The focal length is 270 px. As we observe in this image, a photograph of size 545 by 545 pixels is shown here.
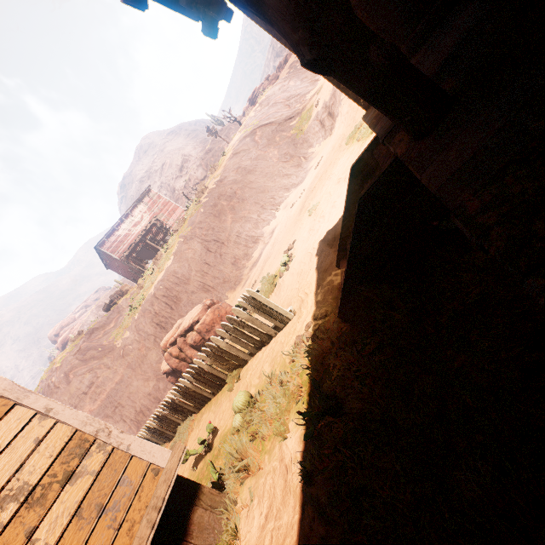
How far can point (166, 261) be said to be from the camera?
62.0 feet

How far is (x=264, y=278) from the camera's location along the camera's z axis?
9.21 metres

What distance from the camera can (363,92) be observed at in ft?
5.52

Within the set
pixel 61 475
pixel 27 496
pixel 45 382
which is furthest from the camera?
pixel 45 382

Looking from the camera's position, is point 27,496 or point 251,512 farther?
point 251,512

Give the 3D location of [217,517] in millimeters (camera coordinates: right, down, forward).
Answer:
(-628, 2799, 3115)

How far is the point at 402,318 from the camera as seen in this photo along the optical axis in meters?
2.38

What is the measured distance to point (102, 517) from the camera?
8.46ft

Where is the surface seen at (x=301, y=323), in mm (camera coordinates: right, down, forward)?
(491, 872, 4688)

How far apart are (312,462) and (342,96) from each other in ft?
51.1

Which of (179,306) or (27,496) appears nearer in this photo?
(27,496)

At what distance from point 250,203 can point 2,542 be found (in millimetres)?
17559

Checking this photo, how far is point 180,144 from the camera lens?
213 ft

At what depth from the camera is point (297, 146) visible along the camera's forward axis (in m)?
18.9

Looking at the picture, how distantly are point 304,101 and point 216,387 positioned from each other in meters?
22.2

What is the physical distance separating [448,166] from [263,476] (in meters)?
3.51

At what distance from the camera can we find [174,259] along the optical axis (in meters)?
18.0

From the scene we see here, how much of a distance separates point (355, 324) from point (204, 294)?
1430 centimetres

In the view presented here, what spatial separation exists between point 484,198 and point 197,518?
395 cm

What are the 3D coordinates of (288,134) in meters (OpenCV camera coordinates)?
(1.18, -10.37, 20.42)

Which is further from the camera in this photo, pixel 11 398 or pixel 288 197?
pixel 288 197

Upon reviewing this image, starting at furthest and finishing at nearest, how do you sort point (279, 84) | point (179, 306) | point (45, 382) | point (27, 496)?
point (279, 84), point (45, 382), point (179, 306), point (27, 496)

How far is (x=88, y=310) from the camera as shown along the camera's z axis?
219 feet
